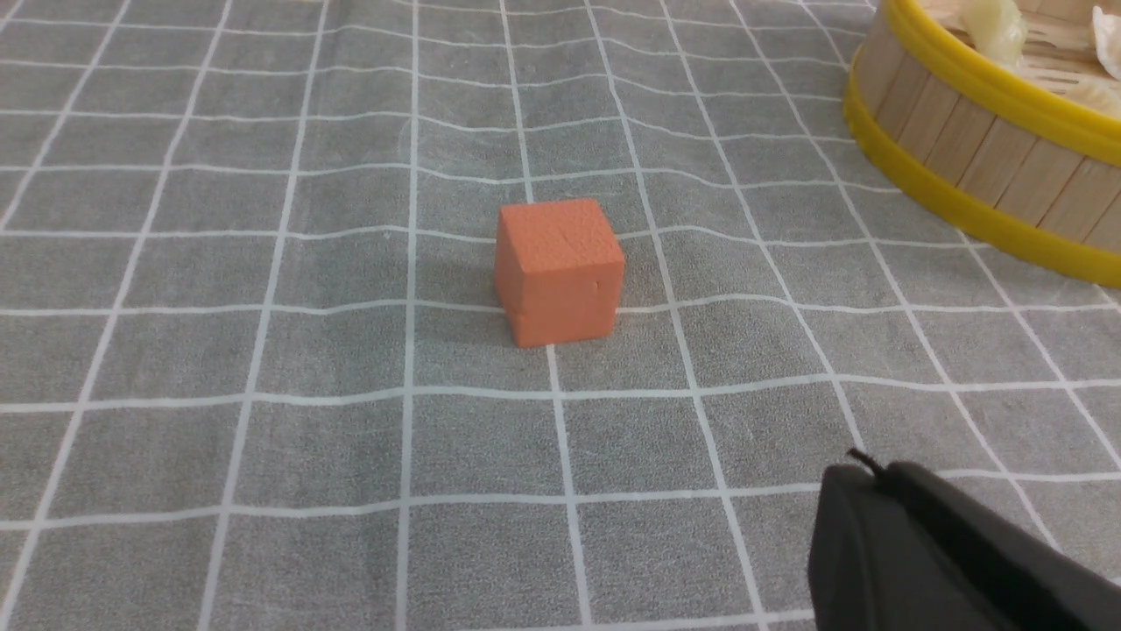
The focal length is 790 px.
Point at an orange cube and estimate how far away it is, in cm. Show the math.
Location: (558, 252)
Opposite edges: (553, 201), (566, 341)
Size in the image = sqrt((566 - 553)^2 + (341 - 201)^2) = 141 px
Real size ≈ 4.8 cm
Distance from the camera = focal length * real size / size in the image = 790 * 4.8 / 141 = 26.9 cm
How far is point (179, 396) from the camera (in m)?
0.237
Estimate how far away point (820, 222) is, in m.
0.341
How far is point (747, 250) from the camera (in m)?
0.321
